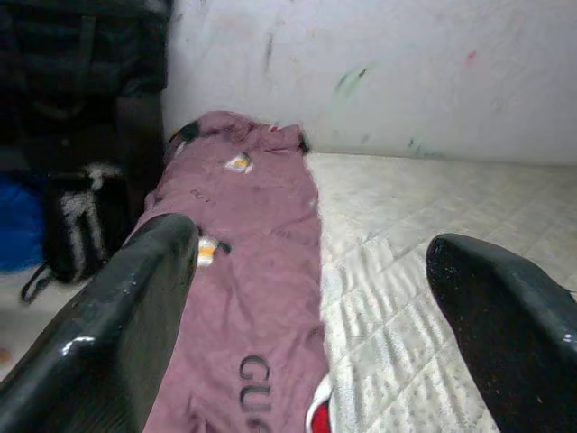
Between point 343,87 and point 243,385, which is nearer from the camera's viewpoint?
point 243,385

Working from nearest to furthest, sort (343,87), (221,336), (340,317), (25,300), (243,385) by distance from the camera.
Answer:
(243,385) < (221,336) < (340,317) < (25,300) < (343,87)

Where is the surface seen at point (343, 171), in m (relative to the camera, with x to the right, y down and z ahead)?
(0.178, -0.150, 1.270)

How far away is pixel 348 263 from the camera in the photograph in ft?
2.59

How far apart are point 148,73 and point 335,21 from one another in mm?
659

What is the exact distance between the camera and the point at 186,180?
1.03 metres

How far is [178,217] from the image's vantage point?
0.318 feet

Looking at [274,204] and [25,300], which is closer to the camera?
[274,204]

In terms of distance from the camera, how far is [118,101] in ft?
3.31

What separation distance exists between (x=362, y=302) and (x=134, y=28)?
0.86m

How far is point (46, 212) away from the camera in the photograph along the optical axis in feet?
3.75

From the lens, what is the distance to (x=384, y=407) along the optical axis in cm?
49.6

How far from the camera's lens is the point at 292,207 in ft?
3.12

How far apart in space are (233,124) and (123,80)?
0.43 metres

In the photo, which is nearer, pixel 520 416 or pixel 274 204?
pixel 520 416

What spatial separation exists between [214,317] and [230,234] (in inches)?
10.20

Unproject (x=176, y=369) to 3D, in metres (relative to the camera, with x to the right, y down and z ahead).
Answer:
(-0.158, 0.212, 0.503)

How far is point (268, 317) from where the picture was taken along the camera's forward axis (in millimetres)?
597

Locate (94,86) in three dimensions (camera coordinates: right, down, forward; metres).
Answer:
(-0.507, -0.332, 0.941)

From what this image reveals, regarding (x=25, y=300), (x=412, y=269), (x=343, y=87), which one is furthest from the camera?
(x=343, y=87)

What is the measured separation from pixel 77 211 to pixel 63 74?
0.42 m

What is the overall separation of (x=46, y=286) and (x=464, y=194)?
1380 mm

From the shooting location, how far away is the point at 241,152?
1.21 m
